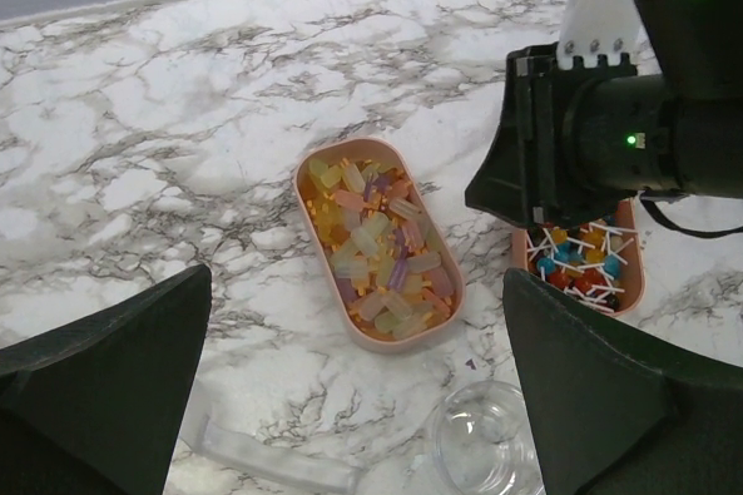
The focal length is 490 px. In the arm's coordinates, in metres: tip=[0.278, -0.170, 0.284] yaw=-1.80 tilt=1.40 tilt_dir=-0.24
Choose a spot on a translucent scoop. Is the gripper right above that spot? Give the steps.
Translucent scoop: at (283, 466)
Where the gripper would land: (346, 412)
Error right in the picture: about -0.045 m
Error up in the picture: about -0.039 m
Picture right, in the arm's axes = (cos(yaw), sin(yaw)) = (cos(-1.80), sin(-1.80)) = (-0.227, -0.974)
Picture up, in the arm's axes = (-sin(yaw), cos(yaw)) = (0.974, -0.227)
Move = error right * picture right + error up * picture up = -0.045 * (-0.227, -0.974) + (-0.039) * (0.974, -0.227) = (-0.028, 0.053) m
Target = tip + move = (0.278, -0.170) + (-0.028, 0.053) = (0.250, -0.117) m
Distance to move = sqrt((-0.028)^2 + 0.053^2) = 0.060 m
Lined up (within 0.02 m)? 0.060 >= 0.02, so no
